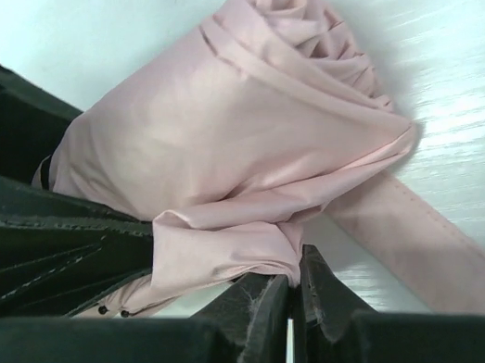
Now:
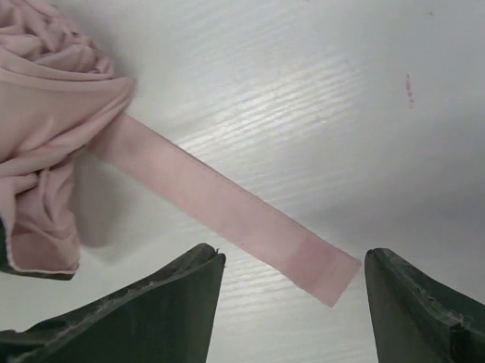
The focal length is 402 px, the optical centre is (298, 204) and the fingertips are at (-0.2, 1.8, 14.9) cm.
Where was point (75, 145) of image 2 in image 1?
[312, 202]
